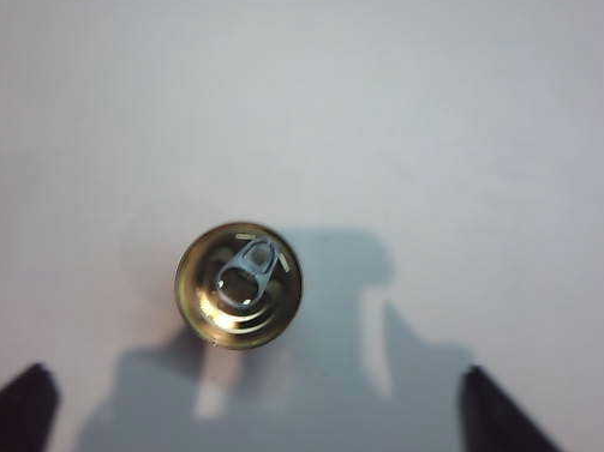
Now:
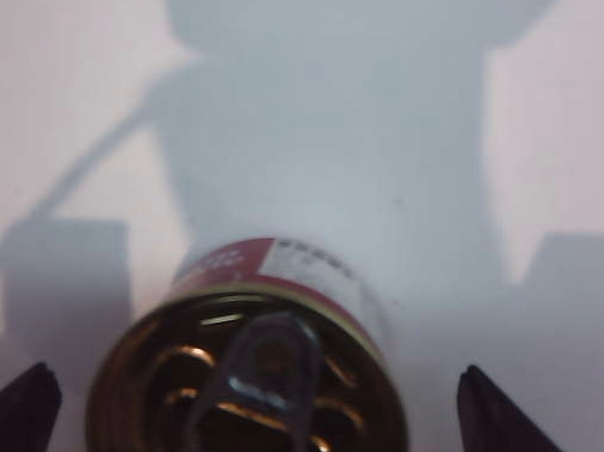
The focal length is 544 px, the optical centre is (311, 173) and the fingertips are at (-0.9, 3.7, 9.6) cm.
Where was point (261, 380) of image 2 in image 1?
[252, 262]
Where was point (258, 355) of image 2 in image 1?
[254, 253]
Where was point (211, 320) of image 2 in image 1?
[238, 236]
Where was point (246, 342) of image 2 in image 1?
[250, 247]
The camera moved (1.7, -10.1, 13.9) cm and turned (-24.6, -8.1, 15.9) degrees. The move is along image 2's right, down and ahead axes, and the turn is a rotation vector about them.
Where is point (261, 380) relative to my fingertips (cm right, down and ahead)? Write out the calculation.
Same point in image 1: (252, 262)
Lens distortion: small
With the camera's turn undone = (252, 262) rotated by (24.6, 8.1, -15.9) degrees = (323, 29)
Disparity in y = 29 - 380 = -351 px
Pixels from centre = 29 - 173 = -144 px
Depth = (focal length * move down - pixels from centre * move ahead) / disparity = (544 * (-10.1) - (-144) * 13.9) / (-351) = (-5494.4 - (-2001.6)) / (-351) = -3492.8 / (-351) = 10.0 cm
Right of the camera = (x - centre x) * depth / focal length = (261 - 311) * 10.0 / 544 = -0.9 cm
Down from the camera = (y - centre y) * depth / focal length = (380 - 173) * 10.0 / 544 = 3.8 cm
Offset = (right, down, depth) - fingertips = (-0.9, 3.8, 10.0) - (-0.9, 3.7, 9.6) = (0.0, 0.1, 0.4) cm
If I closed now, would that point be between the fingertips? yes
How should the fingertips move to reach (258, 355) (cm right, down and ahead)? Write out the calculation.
Same point in image 1: (254, 253)
Lens distortion: small
With the camera's turn undone = (254, 253) rotated by (24.6, 8.1, -15.9) degrees = (322, 20)
Disparity in y = 20 - 355 = -335 px
Pixels from centre = 20 - 173 = -153 px
Depth = (focal length * move down - pixels from centre * move ahead) / disparity = (544 * (-10.1) - (-153) * 13.9) / (-335) = (-5494.4 - (-2126.7)) / (-335) = -3367.7 / (-335) = 10.1 cm
Right of the camera = (x - centre x) * depth / focal length = (258 - 311) * 10.1 / 544 = -1.0 cm
Down from the camera = (y - centre y) * depth / focal length = (355 - 173) * 10.1 / 544 = 3.4 cm
Offset = (right, down, depth) - fingertips = (-1.0, 3.4, 10.1) - (-0.9, 3.7, 9.6) = (-0.1, -0.3, 0.5) cm
If I closed now, would that point be between the fingertips? maybe
